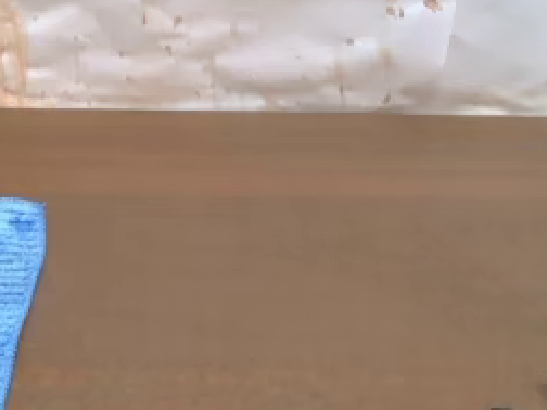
Input: Give the depth of pixel (250, 16) relative to the camera. Tell me briefly.
Output: Approximately 59.8 cm.
Input: Compare pixel (448, 369) with pixel (42, 142): which one is closer to the camera? Tell me briefly.
Output: Pixel (448, 369), by the look of it.
Input: Distance from camera: which is greater, pixel (170, 135) or pixel (27, 293)? Tell me briefly.
Output: Pixel (170, 135) is the more distant one.
Input: How far away from the viewer does pixel (509, 382) sit? Tell me briefly.
Output: Roughly 37.7 cm.
Input: How far into the scene is pixel (333, 356), counting from the camera? Tell me briefly.
Output: I'd say 37.2 cm.
Input: I'm wondering how far pixel (509, 382) is from pixel (27, 293). Tell me briefly.
Output: They're about 24.9 cm apart.
